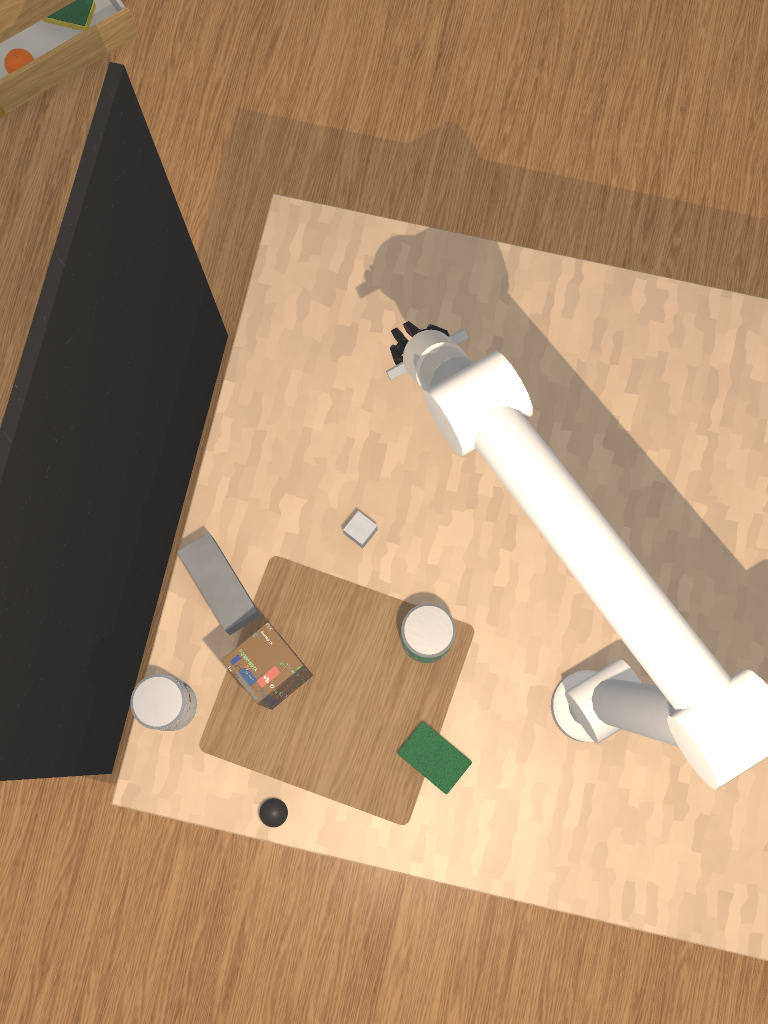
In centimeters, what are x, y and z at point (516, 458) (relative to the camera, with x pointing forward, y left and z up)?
(119.3, -12.8, 5.2)

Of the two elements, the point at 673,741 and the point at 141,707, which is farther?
the point at 141,707

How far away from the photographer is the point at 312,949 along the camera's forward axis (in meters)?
2.475

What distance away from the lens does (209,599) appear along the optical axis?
1.736 meters

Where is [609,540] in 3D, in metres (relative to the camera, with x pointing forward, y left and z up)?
(1.157, -0.211, -0.027)

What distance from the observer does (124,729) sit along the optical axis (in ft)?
8.398

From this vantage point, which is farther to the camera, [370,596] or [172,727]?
[370,596]

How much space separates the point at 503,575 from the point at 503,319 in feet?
1.284

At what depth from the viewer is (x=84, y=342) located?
5.742 ft

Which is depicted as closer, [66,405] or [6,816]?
[66,405]

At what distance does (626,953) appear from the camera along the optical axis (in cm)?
247.0

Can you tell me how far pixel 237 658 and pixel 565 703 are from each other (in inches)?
18.67

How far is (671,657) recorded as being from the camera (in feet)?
3.647

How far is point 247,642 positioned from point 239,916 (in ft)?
3.681

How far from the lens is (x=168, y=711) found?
165.8 cm

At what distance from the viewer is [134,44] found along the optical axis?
2.860m

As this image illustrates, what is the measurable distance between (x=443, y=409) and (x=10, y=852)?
173.0cm
